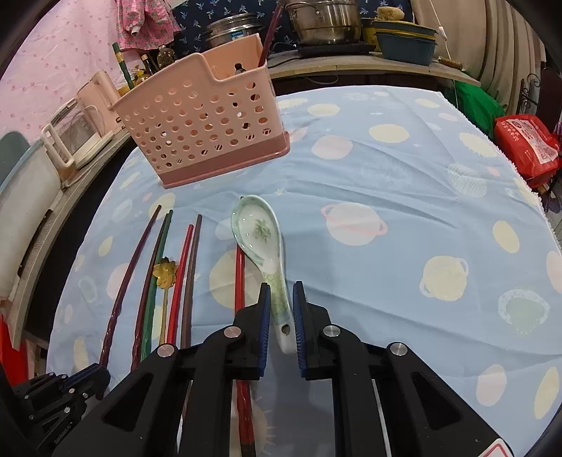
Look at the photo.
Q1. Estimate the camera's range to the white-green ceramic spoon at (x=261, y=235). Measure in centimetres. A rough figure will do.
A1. Depth: 16 cm.

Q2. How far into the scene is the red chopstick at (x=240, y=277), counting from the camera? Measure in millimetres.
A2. Around 153 mm.

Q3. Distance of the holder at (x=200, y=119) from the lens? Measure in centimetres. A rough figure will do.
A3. Its depth is about 19 cm.

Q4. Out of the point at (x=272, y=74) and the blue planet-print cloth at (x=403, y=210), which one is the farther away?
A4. The point at (x=272, y=74) is further away.

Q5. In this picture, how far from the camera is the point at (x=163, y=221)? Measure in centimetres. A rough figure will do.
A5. About 22 cm from the camera.

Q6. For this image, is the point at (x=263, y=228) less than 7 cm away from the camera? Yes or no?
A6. no

